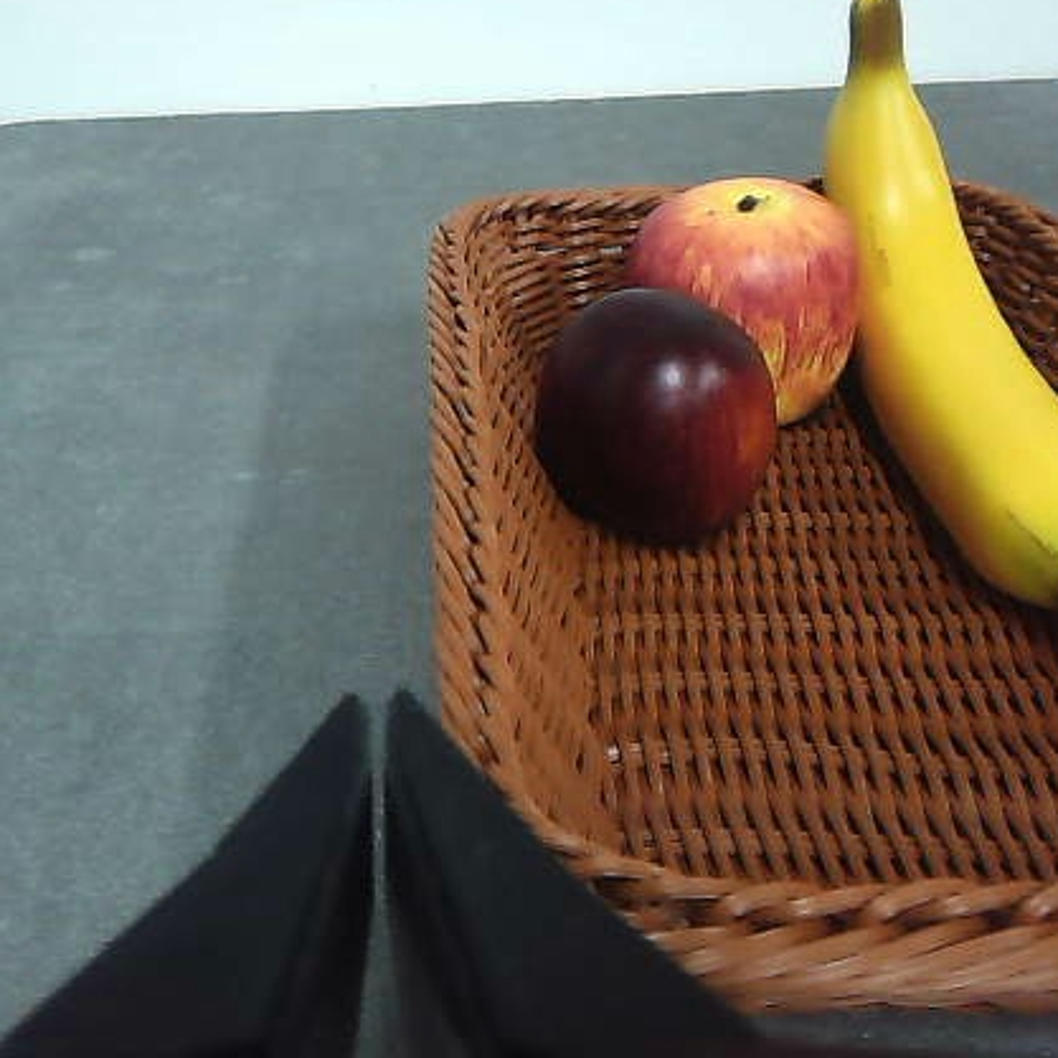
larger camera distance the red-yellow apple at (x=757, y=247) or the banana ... red-yellow apple
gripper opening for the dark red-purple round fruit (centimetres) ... 6.2
